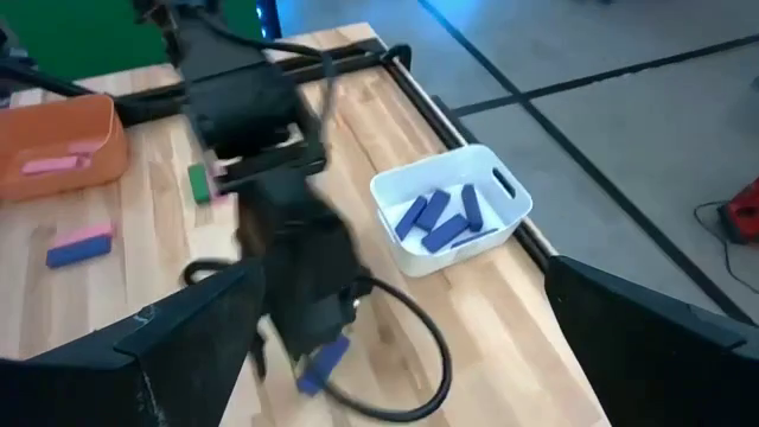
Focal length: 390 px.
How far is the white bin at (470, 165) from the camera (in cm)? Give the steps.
True span ≈ 15.2 cm
Opposite edges: (434, 156), (472, 254)
Span in the image = √((472 − 434)² + (254 − 156)²) = 105 px
Distance = focal length × true span ÷ span in the image = 390 × 15.2 ÷ 105 = 56.5 cm
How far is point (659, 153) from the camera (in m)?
1.912
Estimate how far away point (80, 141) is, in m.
0.666
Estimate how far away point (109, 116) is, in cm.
65.3
